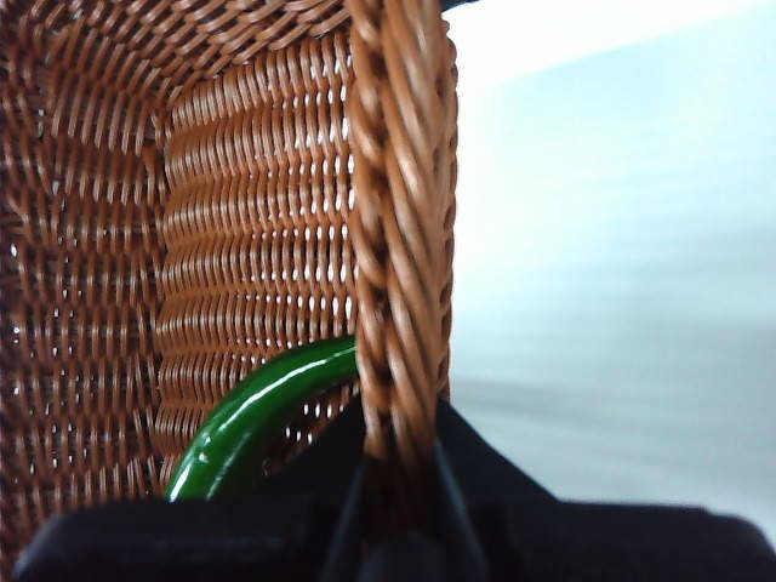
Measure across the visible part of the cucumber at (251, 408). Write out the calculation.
True span ≈ 2.0 cm
Edges: (232, 388), (275, 433)
Apparent span = √((275 − 232)² + (433 − 388)²) = 62 px
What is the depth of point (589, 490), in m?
0.261
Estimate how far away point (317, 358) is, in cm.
16.4
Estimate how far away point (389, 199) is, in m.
0.105
